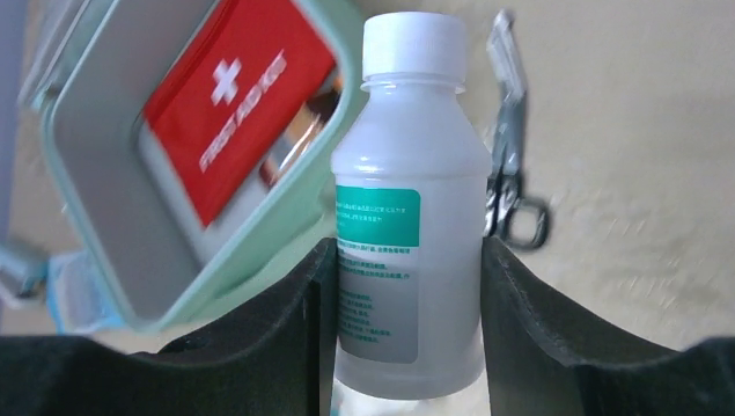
The surface at [221, 267] nearer to the lens than the surface at [663, 2]? Answer yes or no.
No
The surface at [1, 249] nearer to the lens than the surface at [126, 190]? Answer yes or no.
No
The surface at [581, 271] nearer to the lens than the surface at [4, 211]? Answer yes or no.
Yes
What is the distance between the camera and the surface at [178, 151]?
43.6 cm
What is the Euclidean distance between the surface at [663, 2] and the surface at [126, 190]?
42.6 cm
